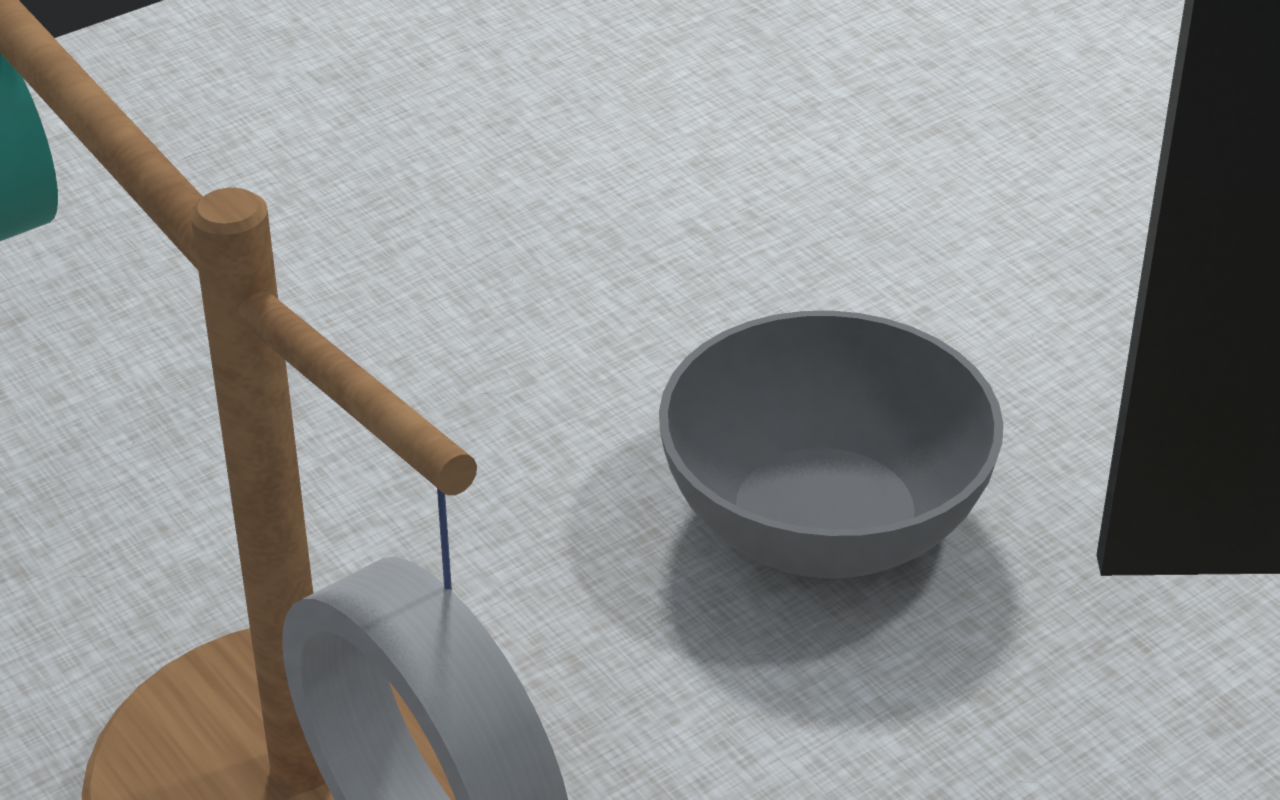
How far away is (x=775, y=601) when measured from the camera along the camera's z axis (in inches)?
33.11

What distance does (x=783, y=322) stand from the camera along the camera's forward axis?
882 millimetres

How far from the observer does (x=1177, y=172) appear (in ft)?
1.986

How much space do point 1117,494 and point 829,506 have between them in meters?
0.207

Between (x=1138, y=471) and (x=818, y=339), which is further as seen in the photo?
(x=818, y=339)

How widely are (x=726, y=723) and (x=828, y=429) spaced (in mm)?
136

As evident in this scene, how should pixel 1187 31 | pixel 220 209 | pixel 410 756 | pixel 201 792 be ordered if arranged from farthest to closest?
1. pixel 201 792
2. pixel 410 756
3. pixel 220 209
4. pixel 1187 31

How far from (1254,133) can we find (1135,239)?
1.302ft

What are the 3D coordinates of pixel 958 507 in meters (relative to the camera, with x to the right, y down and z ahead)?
(0.102, 0.034, 0.812)

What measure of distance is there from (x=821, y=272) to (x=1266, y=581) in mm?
219

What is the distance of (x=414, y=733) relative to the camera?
0.778 meters

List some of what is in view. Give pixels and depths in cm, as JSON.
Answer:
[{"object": "bowl", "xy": [830, 440], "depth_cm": 89.2}]

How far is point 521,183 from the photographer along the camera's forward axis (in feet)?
3.350

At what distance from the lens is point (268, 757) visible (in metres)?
0.761

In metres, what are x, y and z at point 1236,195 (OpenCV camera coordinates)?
(0.143, -0.049, 0.610)

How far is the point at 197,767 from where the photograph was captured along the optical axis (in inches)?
30.23

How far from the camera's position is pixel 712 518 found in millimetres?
820

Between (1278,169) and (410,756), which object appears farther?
(410,756)
